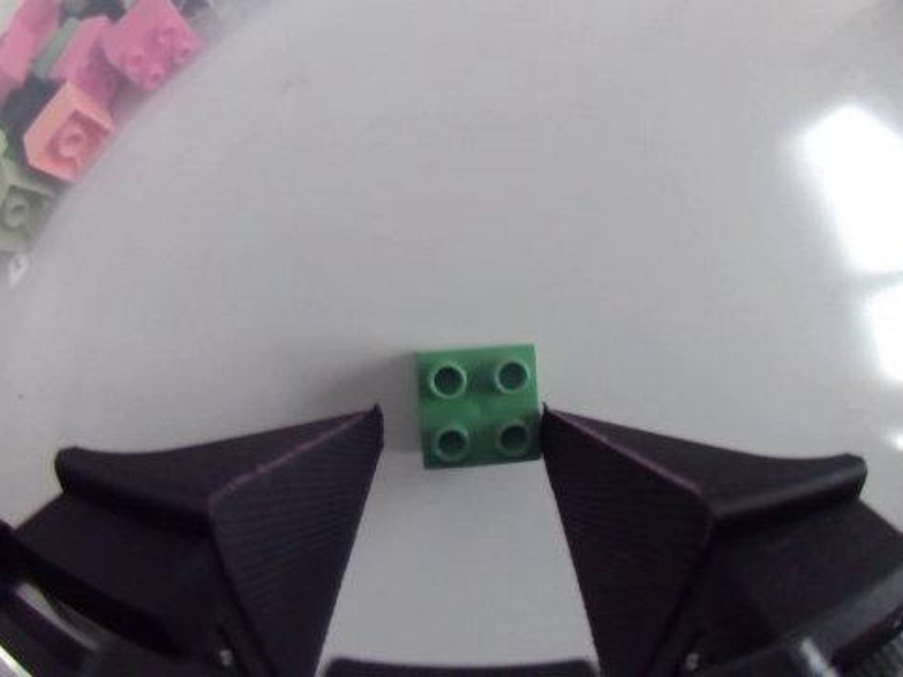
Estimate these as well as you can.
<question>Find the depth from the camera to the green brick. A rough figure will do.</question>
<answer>102 mm</answer>
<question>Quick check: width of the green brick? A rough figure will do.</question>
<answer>29 mm</answer>
